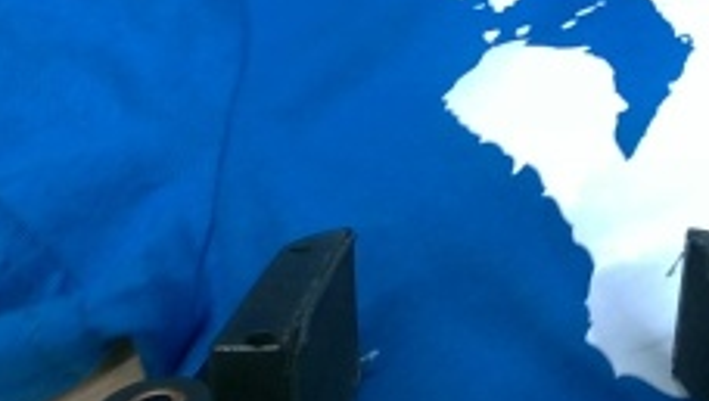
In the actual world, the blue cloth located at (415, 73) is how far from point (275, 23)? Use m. Somewhere around 0.032 meters.
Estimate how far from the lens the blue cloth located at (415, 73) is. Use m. The camera is 0.135 meters from the blue cloth located at (415, 73).
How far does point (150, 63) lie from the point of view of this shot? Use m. Approximately 0.135 meters.
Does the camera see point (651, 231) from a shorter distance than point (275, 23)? Yes
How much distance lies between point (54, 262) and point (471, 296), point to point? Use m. Roughly 0.064 meters.
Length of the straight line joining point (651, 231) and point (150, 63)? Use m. Just about 0.097 meters.
